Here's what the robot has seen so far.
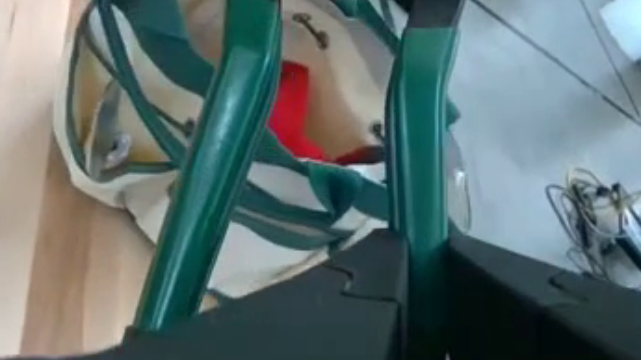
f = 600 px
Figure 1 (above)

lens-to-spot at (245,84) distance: 10.0 centimetres.
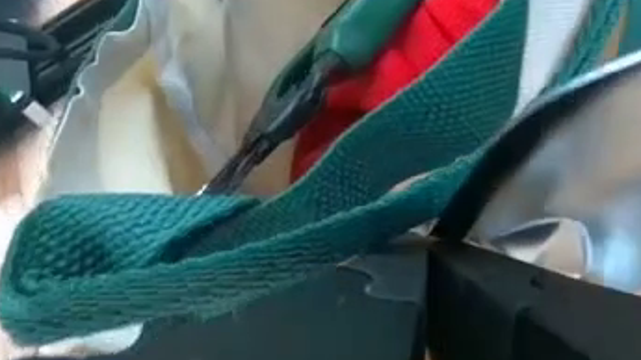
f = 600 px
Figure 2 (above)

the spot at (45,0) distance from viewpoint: 52.7 centimetres.
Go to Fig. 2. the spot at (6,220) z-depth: 36.8 centimetres.
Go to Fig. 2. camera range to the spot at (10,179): 39.1 centimetres.
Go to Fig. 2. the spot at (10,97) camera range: 40.4 centimetres.
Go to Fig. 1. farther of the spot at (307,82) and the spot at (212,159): The spot at (307,82).
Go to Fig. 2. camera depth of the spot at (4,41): 42.9 centimetres.
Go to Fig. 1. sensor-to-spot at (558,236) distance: 294.1 centimetres.
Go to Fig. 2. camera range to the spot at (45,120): 41.1 centimetres.
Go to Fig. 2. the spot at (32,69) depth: 42.0 centimetres.
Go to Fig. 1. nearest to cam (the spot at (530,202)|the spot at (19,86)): The spot at (19,86).
